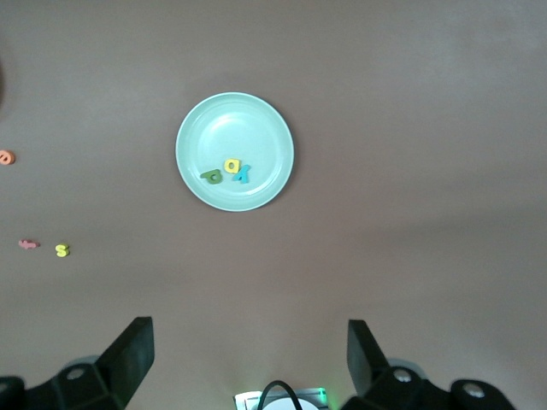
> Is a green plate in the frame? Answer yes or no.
Yes.
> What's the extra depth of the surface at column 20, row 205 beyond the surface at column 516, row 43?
The surface at column 20, row 205 is farther by 11.1 cm.
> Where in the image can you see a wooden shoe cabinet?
I can't tell, because I don't see any wooden shoe cabinet.
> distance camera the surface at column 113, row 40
Maybe 54.0 cm.
